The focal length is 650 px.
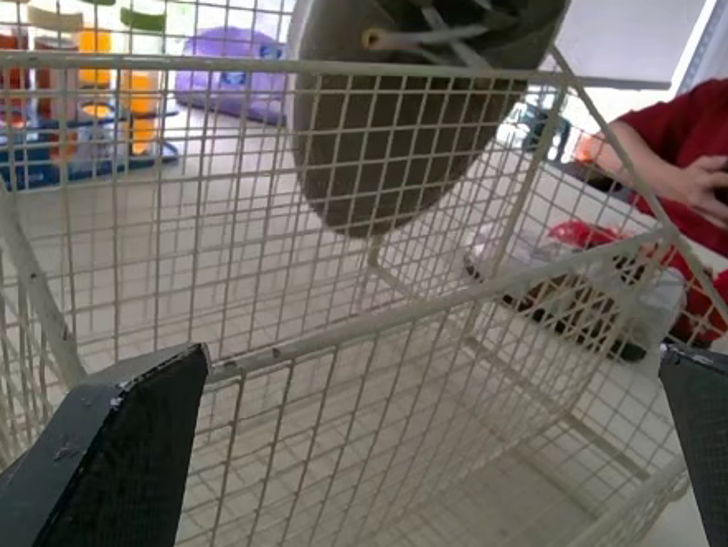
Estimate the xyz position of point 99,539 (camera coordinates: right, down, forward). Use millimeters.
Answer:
(-26, 26, 62)

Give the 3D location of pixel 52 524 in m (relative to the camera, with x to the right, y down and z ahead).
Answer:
(-0.027, 0.022, 0.055)

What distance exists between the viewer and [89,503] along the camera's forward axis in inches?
2.39

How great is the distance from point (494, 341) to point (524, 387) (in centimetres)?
4.2

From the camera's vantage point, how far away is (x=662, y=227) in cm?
28.3

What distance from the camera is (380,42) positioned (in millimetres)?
249

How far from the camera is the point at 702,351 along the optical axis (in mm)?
95

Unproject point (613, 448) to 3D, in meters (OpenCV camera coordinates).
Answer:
(0.145, 0.102, 0.369)

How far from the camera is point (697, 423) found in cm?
8.9

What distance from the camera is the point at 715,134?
0.995 meters

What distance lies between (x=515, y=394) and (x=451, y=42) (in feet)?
0.703

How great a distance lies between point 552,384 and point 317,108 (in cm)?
22.0

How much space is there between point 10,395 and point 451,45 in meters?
0.192

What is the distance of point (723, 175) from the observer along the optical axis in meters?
0.853

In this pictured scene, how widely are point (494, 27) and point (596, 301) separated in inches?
6.07

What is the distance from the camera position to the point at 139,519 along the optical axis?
2.80 inches

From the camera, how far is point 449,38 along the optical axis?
0.250 meters
